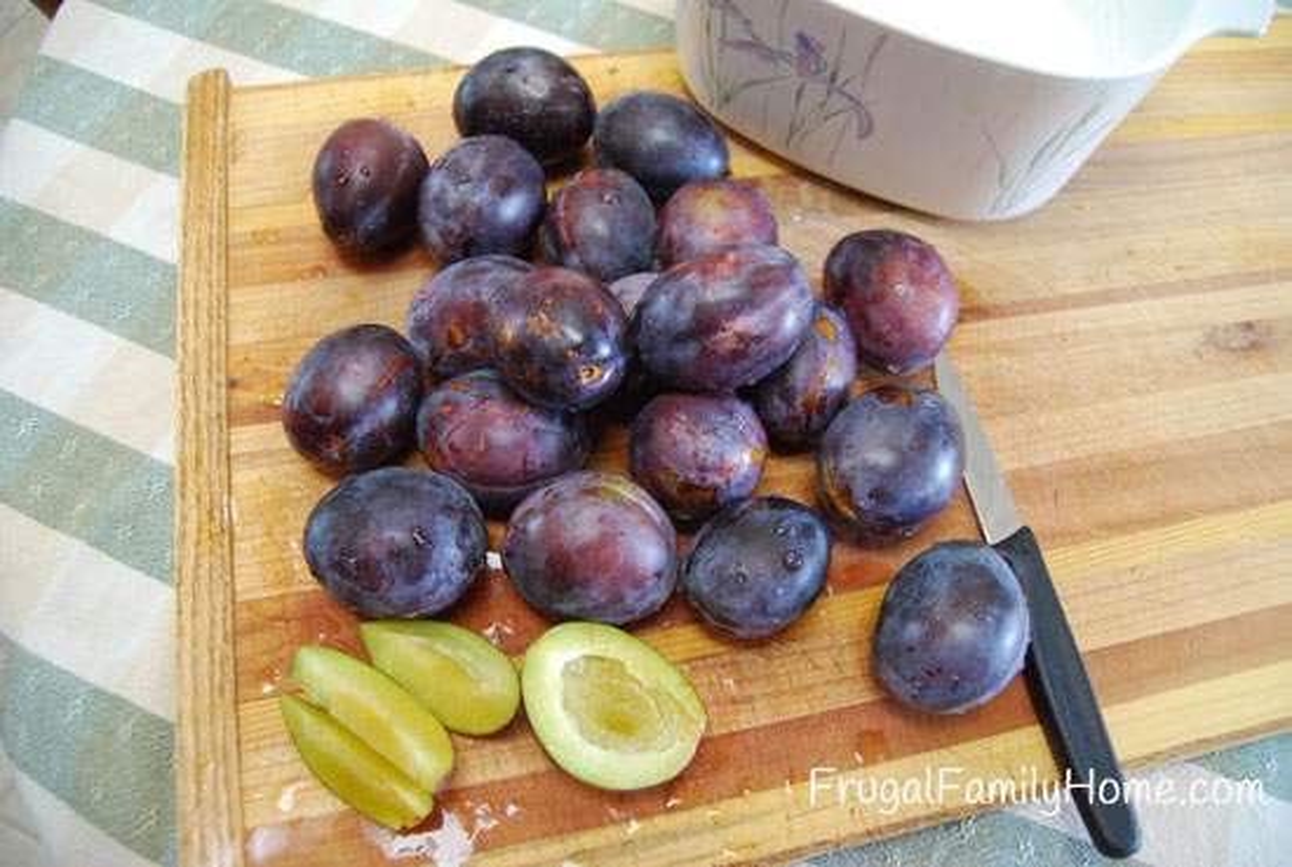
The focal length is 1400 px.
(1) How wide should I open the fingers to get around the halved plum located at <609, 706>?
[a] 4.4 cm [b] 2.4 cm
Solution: a
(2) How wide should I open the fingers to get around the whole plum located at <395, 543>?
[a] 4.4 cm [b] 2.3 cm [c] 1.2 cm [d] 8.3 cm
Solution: a
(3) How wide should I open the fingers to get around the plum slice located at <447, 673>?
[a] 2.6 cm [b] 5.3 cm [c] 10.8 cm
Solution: a
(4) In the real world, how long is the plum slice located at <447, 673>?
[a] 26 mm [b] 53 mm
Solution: b
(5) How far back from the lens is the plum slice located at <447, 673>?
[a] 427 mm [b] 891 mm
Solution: a
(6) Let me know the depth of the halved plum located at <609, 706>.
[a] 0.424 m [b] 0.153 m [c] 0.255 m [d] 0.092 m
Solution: a
